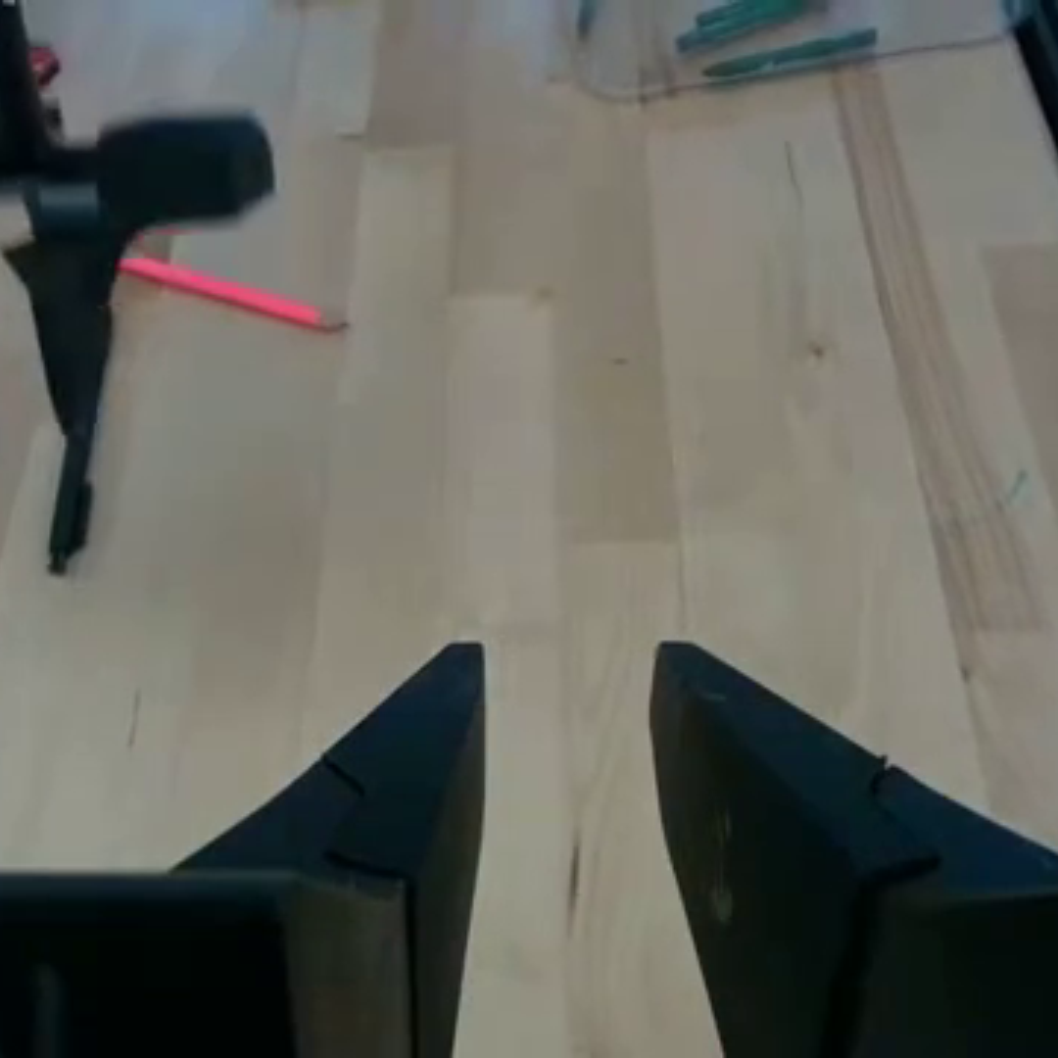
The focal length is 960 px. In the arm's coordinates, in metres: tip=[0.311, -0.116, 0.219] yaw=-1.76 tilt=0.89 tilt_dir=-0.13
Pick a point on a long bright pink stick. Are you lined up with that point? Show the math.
Long bright pink stick: at (163, 274)
Where the gripper would land if lowered straight down: (570, 965)
Error right in the picture ≈ -0.184 m
Error up in the picture ≈ 0.309 m
Picture right, in the arm's axes = (cos(yaw), sin(yaw)) = (cos(-1.76), sin(-1.76)) = (-0.188, -0.982)
Picture up, in the arm's axes = (-sin(yaw), cos(yaw)) = (0.982, -0.188)
Move = error right × picture right + error up × picture up = -0.184 × (-0.188, -0.982) + 0.309 × (0.982, -0.188) = (0.338, 0.123) m
Target = tip + move = (0.311, -0.116) + (0.338, 0.123) = (0.649, 0.007) m
Distance to move = √(0.338² + 0.123²) = 0.360 m
Lined up (within 0.02 m)? 0.360 ≥ 0.02, so no
